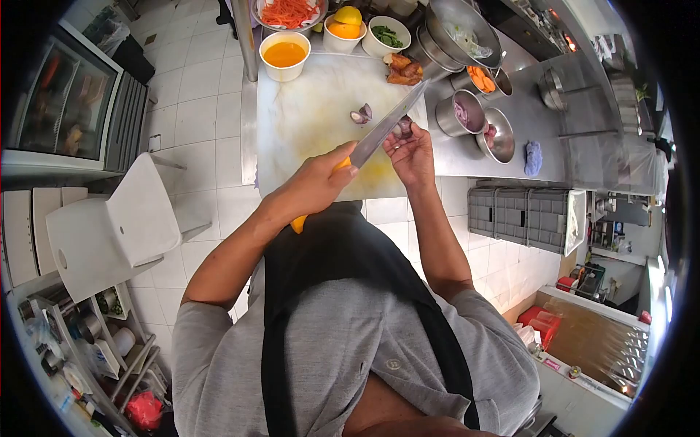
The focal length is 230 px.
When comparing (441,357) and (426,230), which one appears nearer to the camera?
(441,357)

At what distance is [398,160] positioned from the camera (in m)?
0.41

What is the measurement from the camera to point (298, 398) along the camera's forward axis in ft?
0.39

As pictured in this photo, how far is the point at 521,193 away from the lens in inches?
41.73

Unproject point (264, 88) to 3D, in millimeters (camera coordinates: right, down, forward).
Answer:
(-157, -272, 386)

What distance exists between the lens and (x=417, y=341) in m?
0.18

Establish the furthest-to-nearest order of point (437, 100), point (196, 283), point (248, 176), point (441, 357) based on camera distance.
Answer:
point (437, 100), point (248, 176), point (196, 283), point (441, 357)

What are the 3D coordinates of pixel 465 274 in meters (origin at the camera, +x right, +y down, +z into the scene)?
(0.229, 0.099, 0.357)

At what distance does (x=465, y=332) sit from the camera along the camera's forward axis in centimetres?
19.6

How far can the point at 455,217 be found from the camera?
1.59 metres

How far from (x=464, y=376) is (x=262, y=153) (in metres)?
0.47

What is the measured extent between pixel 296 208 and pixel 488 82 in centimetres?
64.3

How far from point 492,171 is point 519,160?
21.5 centimetres

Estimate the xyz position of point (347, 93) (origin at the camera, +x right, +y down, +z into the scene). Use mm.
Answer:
(16, -273, 430)

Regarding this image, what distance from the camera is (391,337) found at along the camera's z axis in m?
0.18

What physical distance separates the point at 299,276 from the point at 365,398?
0.472 feet

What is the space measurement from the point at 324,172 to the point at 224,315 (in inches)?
9.55

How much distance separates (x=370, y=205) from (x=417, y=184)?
101.5 centimetres

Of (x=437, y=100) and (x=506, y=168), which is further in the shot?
(x=506, y=168)

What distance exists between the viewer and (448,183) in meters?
1.53

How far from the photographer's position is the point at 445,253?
362mm

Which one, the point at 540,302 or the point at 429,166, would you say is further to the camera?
the point at 540,302

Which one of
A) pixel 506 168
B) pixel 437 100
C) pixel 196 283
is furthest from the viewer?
pixel 506 168
